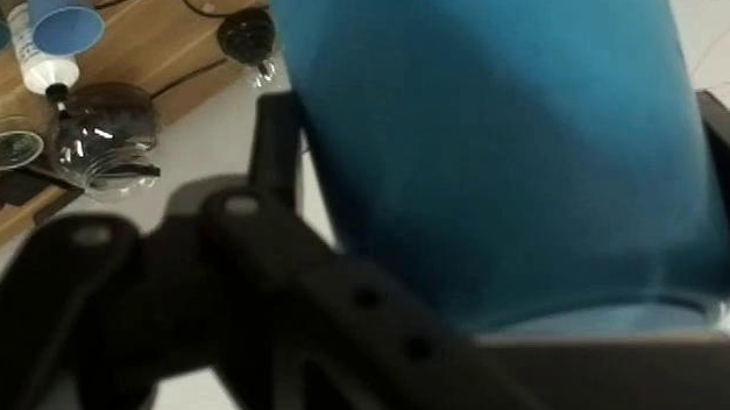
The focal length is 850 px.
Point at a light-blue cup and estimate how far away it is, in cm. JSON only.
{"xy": [469, 2], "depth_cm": 13.2}
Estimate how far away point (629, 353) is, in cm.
9.3
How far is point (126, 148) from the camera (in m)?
1.231
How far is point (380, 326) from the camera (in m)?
0.086
